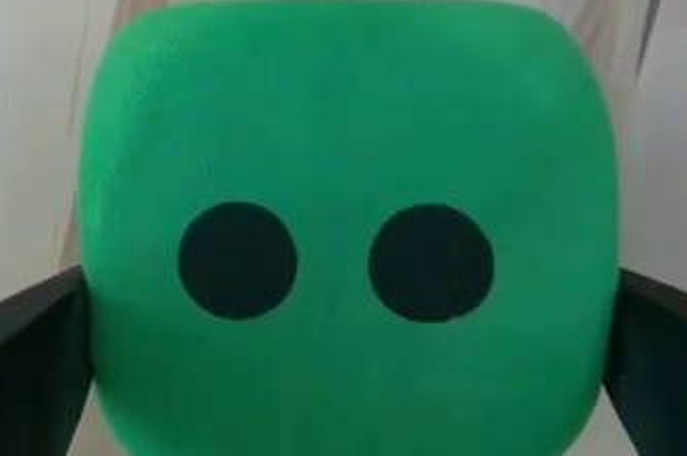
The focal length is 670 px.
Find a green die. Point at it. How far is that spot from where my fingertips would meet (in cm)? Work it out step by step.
Where the fingertips would meet: pixel (348, 289), depth ≈ 11.0 cm
Green die: pixel (347, 189), depth ≈ 9.0 cm
Ahead = object depth - fingertip depth = 9.0 - 11.0 = -2.0 cm
Right of the fingertips ≈ -0.2 cm
Down from the fingertips ≈ -1.7 cm
Straight-line distance = sqrt(ahead^2 + right^2 + down^2) = sqrt((-2.0)^2 + (-0.2)^2 + (-1.7)^2) = 2.6 cm
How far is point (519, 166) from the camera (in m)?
0.09
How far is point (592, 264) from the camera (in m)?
0.09
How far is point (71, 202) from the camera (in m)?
0.17
